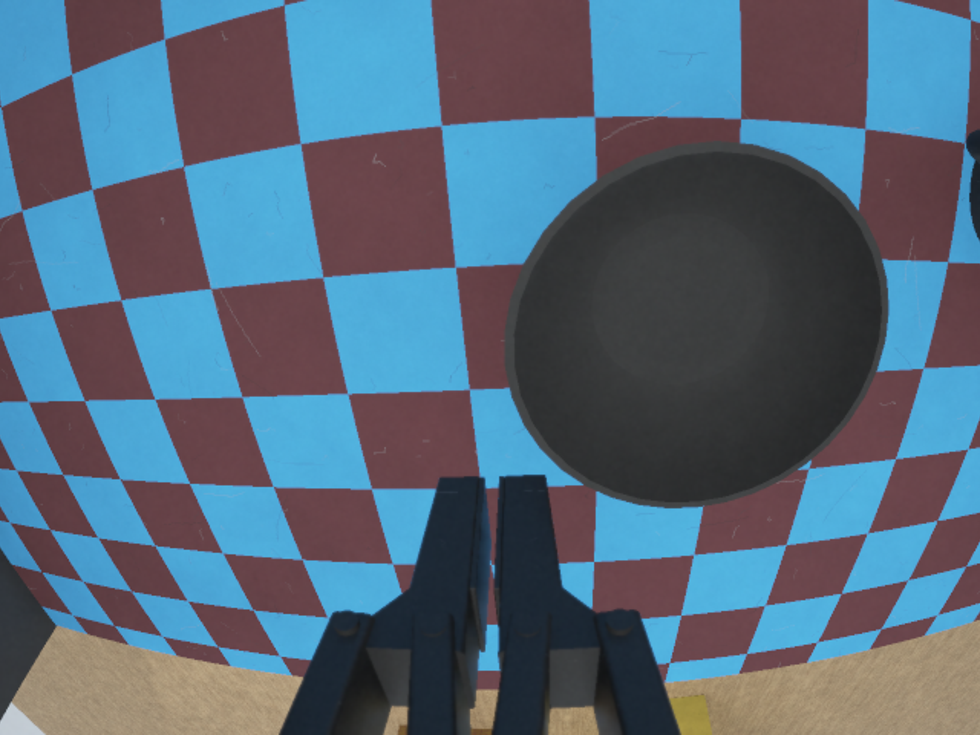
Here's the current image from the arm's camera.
What lateral offset separates the bowl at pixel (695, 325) from the gripper's fingertips?
Answer:
7.3 cm right
how do i move the hand so it points straight at pixel (224, 287), left/right and up/down
Answer:
11.7 cm left, then 1.8 cm up
Let me know the depth of pixel (654, 91).
Answer:
17.8 cm
What direction, left or right, puts the gripper in line with pixel (654, 91)?
Answer:
right
How big is the gap between the gripper tips and pixel (302, 636)?
Answer:
27.7 cm
remaining TCP advance to pixel (224, 287)?
Answer:
10.6 cm
In the image, to point at pixel (654, 91), up or down for the end effector?
Answer:
up
